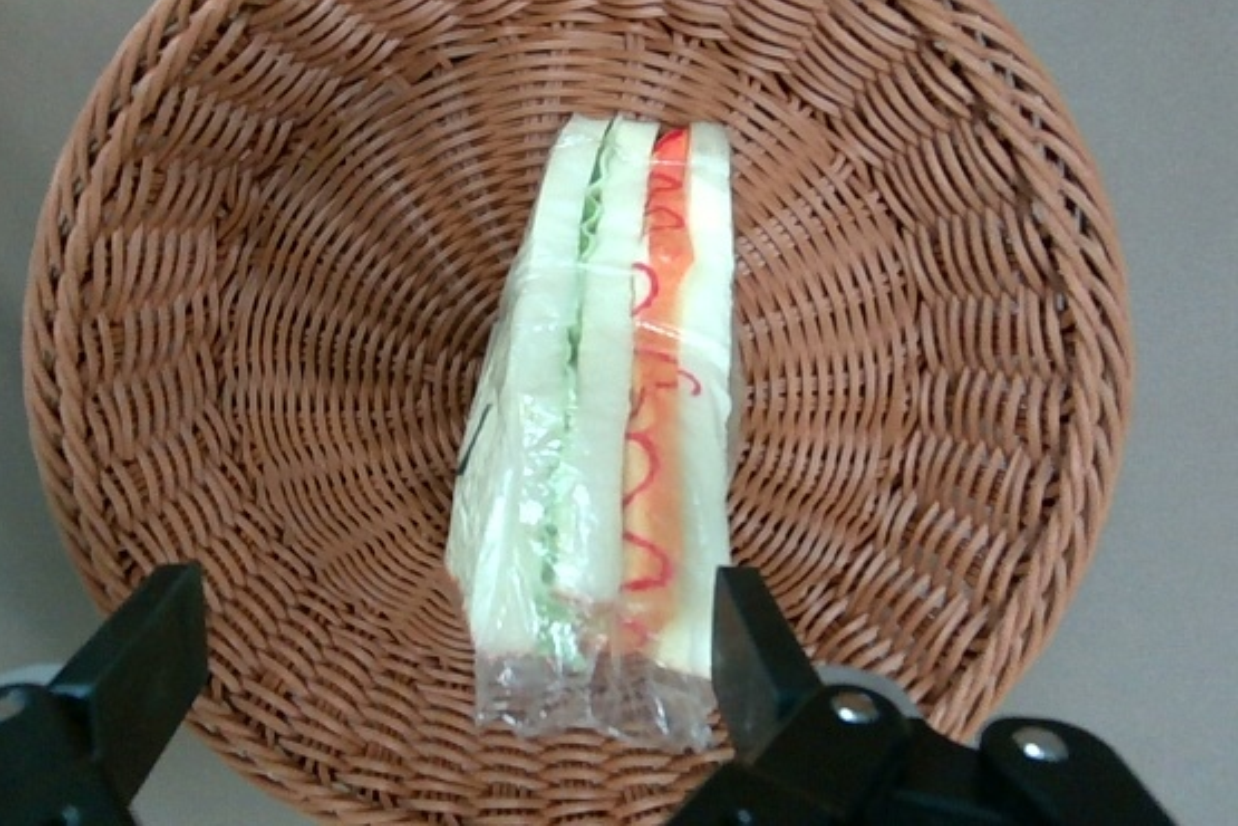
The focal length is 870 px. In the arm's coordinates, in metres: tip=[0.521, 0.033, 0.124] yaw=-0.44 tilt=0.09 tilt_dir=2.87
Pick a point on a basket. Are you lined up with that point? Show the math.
Basket: pixel (288, 202)
Going straight down, the gripper lands at: (466, 579)
Offset right in the picture ≈ -0.071 m
Offset up in the picture ≈ 0.064 m
Picture right, in the arm's axes = (cos(yaw), sin(yaw)) = (cos(-0.44), sin(-0.44)) = (0.905, -0.426)
Picture up, in the arm's axes = (-sin(yaw), cos(yaw)) = (0.426, 0.905)
Move = offset right × picture right + offset up × picture up = -0.071 × (0.905, -0.426) + 0.064 × (0.426, 0.905) = (-0.037, 0.088) m
Goal = tip + move = (0.521, 0.033) + (-0.037, 0.088) = (0.484, 0.121) m
Distance to move = √((-0.037)² + 0.088²) = 0.095 m
Lined up (within 0.02 m)? 0.095 ≥ 0.02, so no
